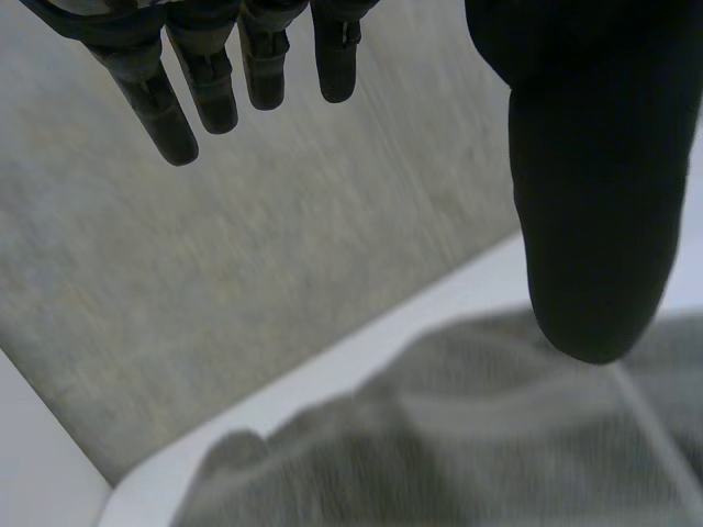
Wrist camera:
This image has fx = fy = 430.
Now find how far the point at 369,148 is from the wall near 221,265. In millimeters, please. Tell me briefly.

The Euclidean distance from the wall near 221,265 to the point at 369,148 measures 260mm.

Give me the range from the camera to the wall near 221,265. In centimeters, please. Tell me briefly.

From where the picture was taken, the wall near 221,265 is about 57.6cm away.

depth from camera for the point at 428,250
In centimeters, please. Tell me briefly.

From where the picture was taken, the point at 428,250 is about 64.9cm away.

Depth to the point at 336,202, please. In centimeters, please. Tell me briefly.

Looking through the camera, the point at 336,202 is about 60.4cm away.

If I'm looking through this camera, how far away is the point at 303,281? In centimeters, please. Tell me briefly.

Relative to the camera, the point at 303,281 sits at a depth of 60.7cm.

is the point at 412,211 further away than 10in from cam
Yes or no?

Yes.

